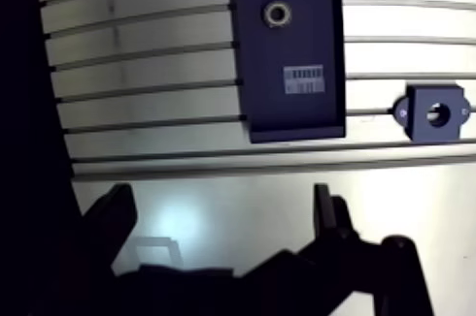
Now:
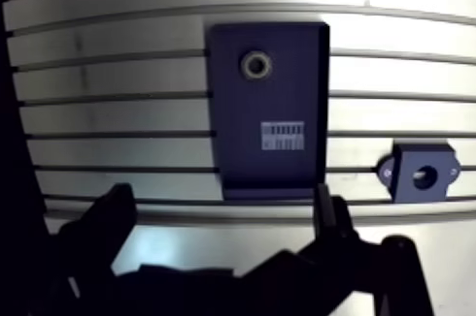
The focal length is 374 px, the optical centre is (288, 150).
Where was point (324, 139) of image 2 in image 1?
[343, 82]
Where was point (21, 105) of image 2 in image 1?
[53, 70]
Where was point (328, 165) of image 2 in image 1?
[348, 107]
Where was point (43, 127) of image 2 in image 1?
[73, 89]
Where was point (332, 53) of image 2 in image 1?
[344, 3]
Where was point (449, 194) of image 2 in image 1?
[462, 135]
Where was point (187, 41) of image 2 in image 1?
out of view
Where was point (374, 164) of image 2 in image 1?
[390, 105]
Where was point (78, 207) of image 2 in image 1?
[105, 169]
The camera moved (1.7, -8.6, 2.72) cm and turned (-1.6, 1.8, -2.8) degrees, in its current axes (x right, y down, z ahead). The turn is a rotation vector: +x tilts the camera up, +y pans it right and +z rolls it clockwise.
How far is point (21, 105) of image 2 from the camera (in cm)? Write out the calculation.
Same point in image 1: (53, 70)
Lens distortion: too large to triangulate
Estimated depth ≈ 42.4 cm
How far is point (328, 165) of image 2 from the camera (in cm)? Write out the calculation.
Same point in image 1: (348, 107)
Lens distortion: small
Without the rotation = (348, 107) rotated by (1.6, -1.8, 2.8) degrees = (338, 99)
Parallax in y = 99 - 165 = -66 px
Pixels from centre = 99 - 150 = -51 px
Depth = (focal length × move down - pixels from centre × move ahead) / parallax = (374 × (-8.6) - (-51) × 2.72) / (-66) = (-3216.4 - (-138.72)) / (-66) = -3077.68 / (-66) = 46.6 cm
